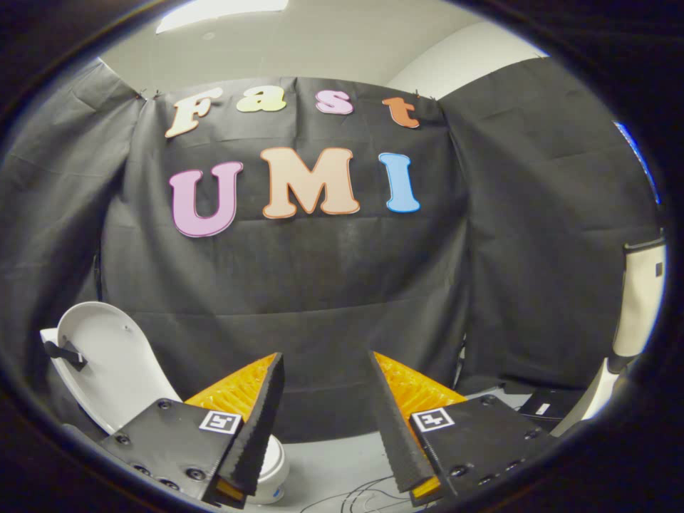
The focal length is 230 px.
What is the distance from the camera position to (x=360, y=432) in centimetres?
68.4

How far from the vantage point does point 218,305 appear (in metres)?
0.666

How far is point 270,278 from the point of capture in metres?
0.710

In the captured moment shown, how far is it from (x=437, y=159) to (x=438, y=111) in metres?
0.461

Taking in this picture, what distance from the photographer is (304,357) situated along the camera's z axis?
0.701 metres

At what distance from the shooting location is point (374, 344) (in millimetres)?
765

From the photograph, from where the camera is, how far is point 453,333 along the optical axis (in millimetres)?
857

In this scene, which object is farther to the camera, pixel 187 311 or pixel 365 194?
pixel 365 194

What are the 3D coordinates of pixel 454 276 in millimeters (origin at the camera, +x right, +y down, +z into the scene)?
(463, 91, 880)

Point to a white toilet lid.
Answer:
(107, 367)

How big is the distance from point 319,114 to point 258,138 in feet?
0.968

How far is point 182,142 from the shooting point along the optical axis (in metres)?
0.666

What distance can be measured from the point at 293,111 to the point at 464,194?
86.4 cm

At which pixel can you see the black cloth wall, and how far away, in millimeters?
[324,285], 746 millimeters

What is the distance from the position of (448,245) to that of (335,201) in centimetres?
51.6

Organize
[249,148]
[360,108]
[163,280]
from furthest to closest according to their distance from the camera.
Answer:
[360,108] → [249,148] → [163,280]

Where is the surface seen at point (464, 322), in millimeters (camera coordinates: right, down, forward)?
(535, 320, 879)

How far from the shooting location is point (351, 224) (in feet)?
2.570

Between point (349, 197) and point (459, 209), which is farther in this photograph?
point (459, 209)
